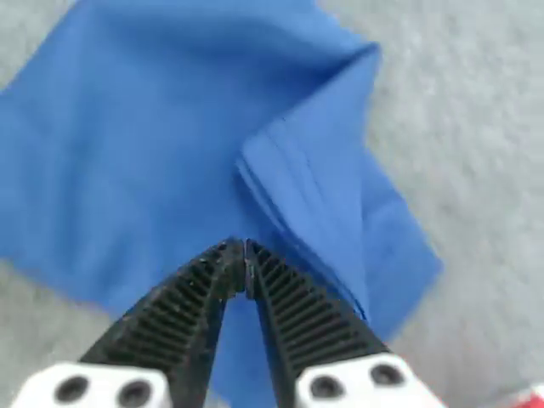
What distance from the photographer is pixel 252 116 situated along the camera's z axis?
0.546 feet

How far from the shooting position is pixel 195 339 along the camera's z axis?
0.293 ft

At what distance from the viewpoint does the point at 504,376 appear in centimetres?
22.2

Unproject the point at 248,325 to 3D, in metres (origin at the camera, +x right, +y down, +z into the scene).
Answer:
(-0.009, 0.059, 0.180)

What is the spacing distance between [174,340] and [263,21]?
121mm

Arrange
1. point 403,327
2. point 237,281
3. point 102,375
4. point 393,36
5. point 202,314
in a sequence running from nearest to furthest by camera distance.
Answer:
point 102,375 < point 202,314 < point 237,281 < point 393,36 < point 403,327

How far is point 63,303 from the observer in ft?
0.549

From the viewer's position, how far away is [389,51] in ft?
0.566

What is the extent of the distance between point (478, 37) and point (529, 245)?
11.2 cm

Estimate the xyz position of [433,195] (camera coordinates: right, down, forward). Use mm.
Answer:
(81, -1, 191)

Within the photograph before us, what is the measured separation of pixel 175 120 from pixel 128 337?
97 mm

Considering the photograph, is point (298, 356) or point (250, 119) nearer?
point (298, 356)

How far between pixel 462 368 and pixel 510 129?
131 mm

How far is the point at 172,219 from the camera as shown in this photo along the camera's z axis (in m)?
0.165

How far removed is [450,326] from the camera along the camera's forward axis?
207mm

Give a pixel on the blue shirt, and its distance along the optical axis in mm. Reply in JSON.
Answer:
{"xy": [154, 144], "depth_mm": 159}

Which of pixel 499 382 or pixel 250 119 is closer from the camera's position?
pixel 250 119

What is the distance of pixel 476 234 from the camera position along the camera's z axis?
0.200 metres
